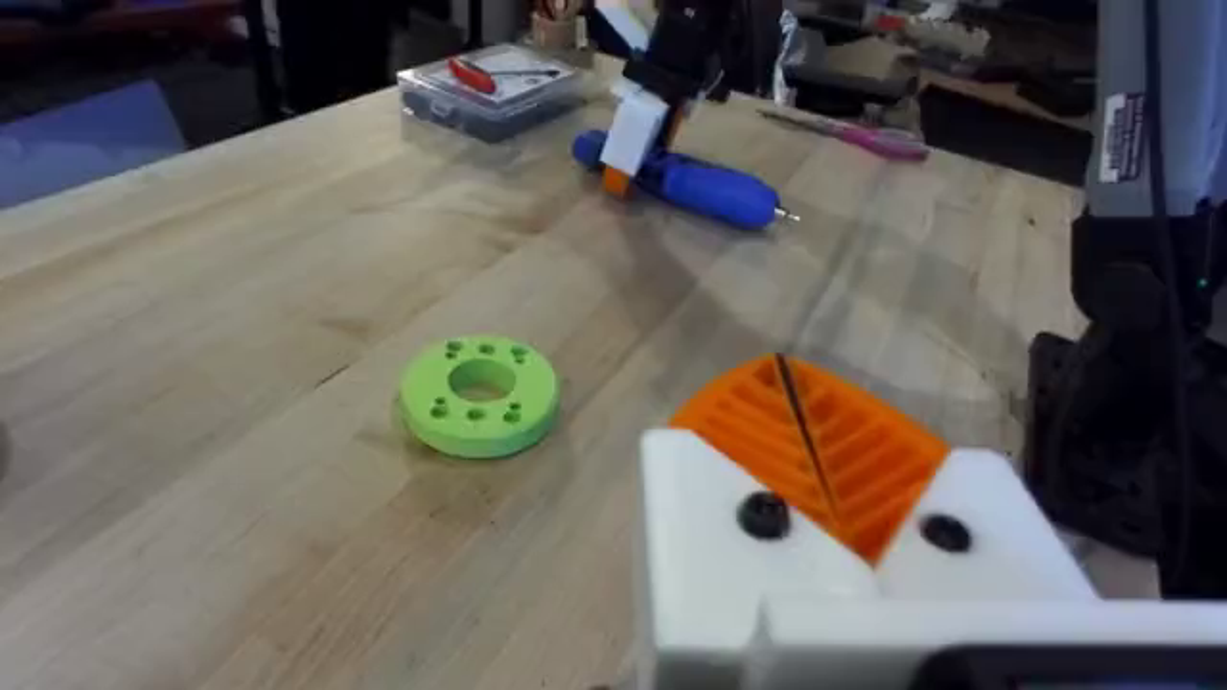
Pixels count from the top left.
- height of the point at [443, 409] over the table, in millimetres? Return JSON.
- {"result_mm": 19}
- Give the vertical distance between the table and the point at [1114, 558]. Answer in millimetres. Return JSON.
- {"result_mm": 0}
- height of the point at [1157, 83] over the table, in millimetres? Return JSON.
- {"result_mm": 213}
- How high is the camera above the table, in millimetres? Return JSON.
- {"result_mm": 284}
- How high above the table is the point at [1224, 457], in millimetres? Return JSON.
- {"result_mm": 61}
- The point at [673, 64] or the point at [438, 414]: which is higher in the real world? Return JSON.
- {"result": "point at [673, 64]"}
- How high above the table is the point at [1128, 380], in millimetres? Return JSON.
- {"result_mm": 73}
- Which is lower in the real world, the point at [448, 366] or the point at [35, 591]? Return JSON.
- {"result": "point at [35, 591]"}
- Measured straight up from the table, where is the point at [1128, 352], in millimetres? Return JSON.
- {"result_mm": 88}
